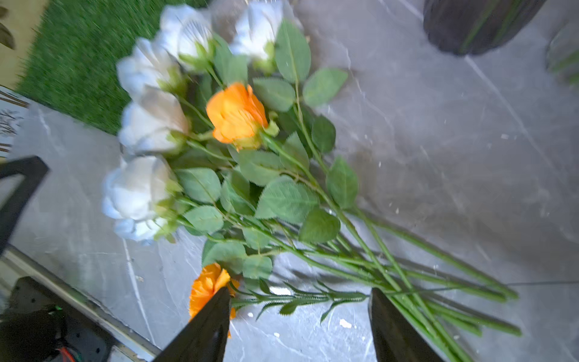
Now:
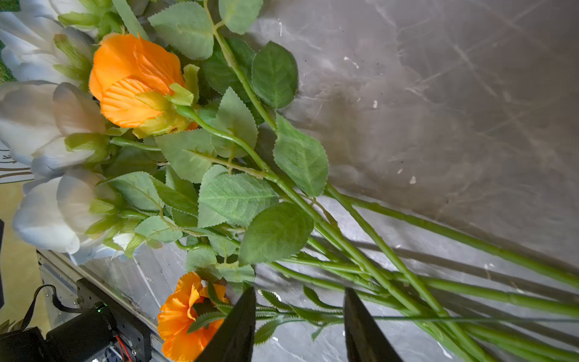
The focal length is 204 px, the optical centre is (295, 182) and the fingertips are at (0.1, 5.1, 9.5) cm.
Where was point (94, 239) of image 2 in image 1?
[154, 212]
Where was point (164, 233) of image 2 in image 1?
[206, 222]
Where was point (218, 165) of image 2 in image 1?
[286, 175]
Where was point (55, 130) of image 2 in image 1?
[163, 124]
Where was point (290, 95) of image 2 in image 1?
[330, 147]
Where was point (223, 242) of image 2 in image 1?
[258, 236]
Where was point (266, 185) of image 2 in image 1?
[315, 195]
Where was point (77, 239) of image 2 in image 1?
[146, 207]
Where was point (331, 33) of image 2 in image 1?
[359, 121]
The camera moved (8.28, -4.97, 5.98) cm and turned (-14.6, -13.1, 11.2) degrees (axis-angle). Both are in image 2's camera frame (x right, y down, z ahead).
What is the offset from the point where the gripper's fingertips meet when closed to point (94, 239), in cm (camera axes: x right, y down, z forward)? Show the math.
Match in image 1: (154, 212)
Lens distortion: small
Corrected for the turn = (154, 212) rotated by (14.6, 13.1, -11.2) degrees = (218, 179)
Disparity in x = 218 - 94 = 124 px
Pixels from centre = 218 - 295 = -77 px
Depth = (focal length · move right - pixels from centre · move ahead) / disparity = (204 · 8.28 - (-77) · 5.98) / 124 = (1689.12 - (-460.46)) / 124 = 2149.58 / 124 = 17.3 cm
Right of the camera ≈ -17.2 cm
Down from the camera ≈ 4.6 cm
From the fingertips = (right, down, depth) - fingertips = (-17.2, 4.6, 17.3) - (0.1, 5.1, 9.5) = (-17.3, -0.5, 7.8) cm
Between the fingers? no
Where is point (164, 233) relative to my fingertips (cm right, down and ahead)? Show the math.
Match in image 1: (206, 222)
Lens distortion: small
Corrected for the turn = (206, 222) rotated by (14.6, 13.1, -11.2) degrees = (262, 179)
Disparity in x = 262 - 164 = 98 px
Pixels from centre = 262 - 295 = -33 px
Depth = (focal length · move right - pixels from centre · move ahead) / disparity = (204 · 8.28 - (-33) · 5.98) / 98 = (1689.12 - (-197.34)) / 98 = 1886.46 / 98 = 19.2 cm
Right of the camera ≈ -12.4 cm
Down from the camera ≈ 4.6 cm
From the fingertips = (right, down, depth) - fingertips = (-12.4, 4.6, 19.2) - (0.1, 5.1, 9.5) = (-12.5, -0.5, 9.7) cm
Between the fingers? no
